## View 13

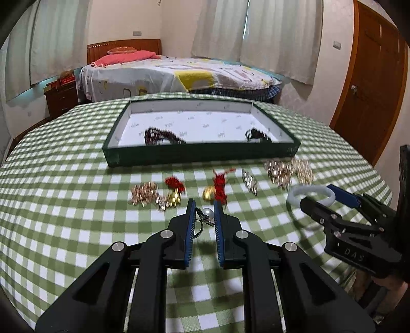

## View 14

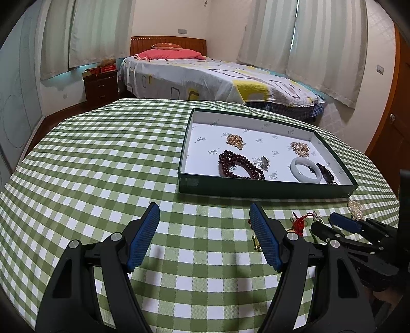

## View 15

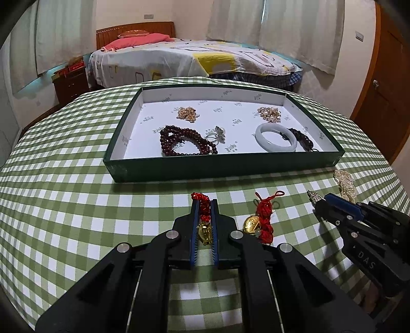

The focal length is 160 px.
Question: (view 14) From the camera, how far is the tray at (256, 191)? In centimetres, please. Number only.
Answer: 19.1

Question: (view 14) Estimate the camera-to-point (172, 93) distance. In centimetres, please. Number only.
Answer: 83.4

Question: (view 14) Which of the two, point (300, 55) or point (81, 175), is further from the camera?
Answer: point (300, 55)

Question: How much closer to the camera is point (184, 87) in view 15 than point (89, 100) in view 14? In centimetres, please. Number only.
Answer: 117.0

